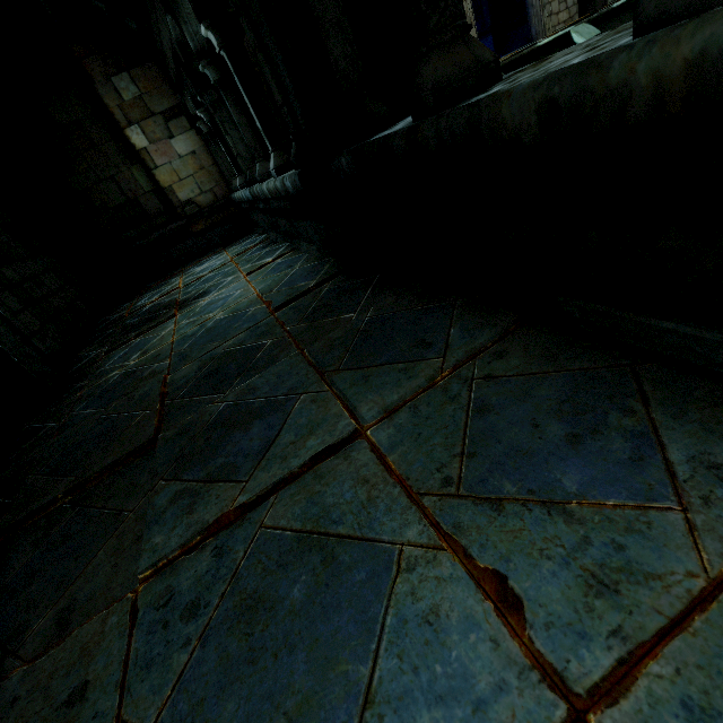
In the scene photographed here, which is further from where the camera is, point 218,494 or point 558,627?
point 218,494

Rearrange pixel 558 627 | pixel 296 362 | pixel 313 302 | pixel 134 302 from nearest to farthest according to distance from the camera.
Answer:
pixel 558 627
pixel 296 362
pixel 313 302
pixel 134 302

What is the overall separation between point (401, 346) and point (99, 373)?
3615 mm

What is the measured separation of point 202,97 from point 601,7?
49.1 ft

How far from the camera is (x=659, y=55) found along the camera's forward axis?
0.74 m

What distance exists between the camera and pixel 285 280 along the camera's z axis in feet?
12.0

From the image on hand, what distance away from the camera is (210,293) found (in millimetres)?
4809

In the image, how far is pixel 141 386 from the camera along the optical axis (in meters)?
2.97

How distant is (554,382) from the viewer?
127cm

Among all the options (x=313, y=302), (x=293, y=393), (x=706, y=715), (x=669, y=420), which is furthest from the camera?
(x=313, y=302)

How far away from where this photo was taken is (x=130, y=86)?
22.3 feet

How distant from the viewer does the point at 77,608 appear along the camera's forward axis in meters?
1.37

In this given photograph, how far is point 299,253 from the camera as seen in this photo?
178 inches

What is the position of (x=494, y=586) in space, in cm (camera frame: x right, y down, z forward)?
(31, 53, 86)

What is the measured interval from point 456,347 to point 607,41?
1.08 metres

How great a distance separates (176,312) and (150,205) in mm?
4646

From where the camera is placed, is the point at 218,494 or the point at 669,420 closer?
the point at 669,420

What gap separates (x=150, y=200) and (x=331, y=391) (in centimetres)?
823

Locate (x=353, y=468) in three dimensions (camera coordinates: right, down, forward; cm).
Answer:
(-3, 39, 133)

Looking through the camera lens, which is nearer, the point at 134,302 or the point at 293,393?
the point at 293,393

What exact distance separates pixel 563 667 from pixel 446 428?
2.29 feet

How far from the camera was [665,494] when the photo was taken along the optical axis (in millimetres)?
865

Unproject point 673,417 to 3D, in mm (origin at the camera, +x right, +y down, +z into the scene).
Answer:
(867, 155, 1003)
